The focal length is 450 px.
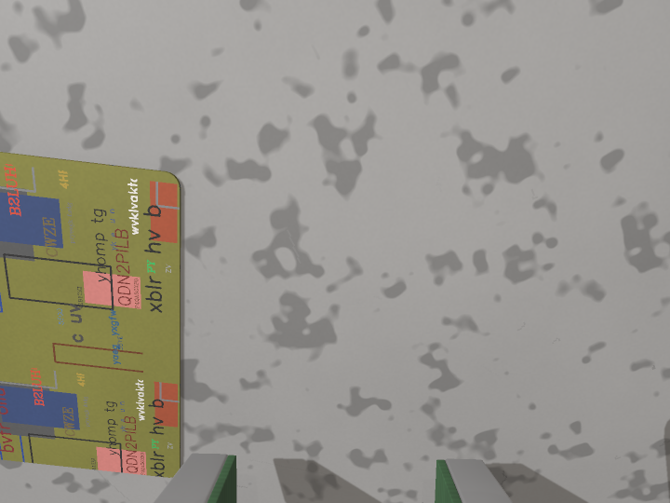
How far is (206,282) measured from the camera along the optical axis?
0.352ft

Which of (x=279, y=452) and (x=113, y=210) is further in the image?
(x=279, y=452)

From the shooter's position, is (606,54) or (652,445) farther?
(652,445)

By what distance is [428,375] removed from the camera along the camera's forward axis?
11.5cm

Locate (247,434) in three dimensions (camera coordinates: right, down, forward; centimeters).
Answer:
(-2.3, 4.9, 12.2)

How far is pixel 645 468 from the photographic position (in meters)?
0.123

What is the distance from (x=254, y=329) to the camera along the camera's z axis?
0.111m

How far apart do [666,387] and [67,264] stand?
0.492 feet

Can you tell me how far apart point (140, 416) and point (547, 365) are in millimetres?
106

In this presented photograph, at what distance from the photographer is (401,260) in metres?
0.104

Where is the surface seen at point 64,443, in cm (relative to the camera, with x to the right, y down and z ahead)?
(-7.4, 5.2, 12.3)

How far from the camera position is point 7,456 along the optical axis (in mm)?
125

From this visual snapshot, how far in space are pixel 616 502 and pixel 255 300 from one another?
4.56 inches

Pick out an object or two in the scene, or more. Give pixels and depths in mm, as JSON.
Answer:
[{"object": "card", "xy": [89, 316], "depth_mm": 110}]

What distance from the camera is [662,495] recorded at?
0.412 ft

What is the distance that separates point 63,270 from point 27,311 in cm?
1.6

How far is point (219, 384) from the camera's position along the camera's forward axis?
0.117 meters
